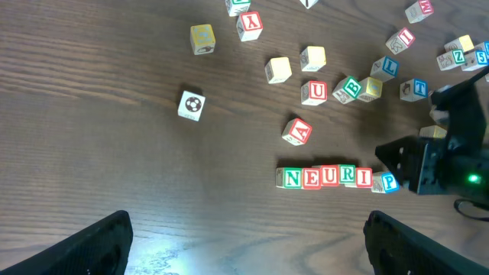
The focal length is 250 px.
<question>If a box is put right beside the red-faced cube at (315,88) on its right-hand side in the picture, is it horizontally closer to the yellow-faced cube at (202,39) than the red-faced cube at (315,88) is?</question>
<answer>no</answer>
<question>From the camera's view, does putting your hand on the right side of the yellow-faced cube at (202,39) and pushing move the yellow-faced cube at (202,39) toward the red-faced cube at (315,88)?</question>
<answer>no</answer>
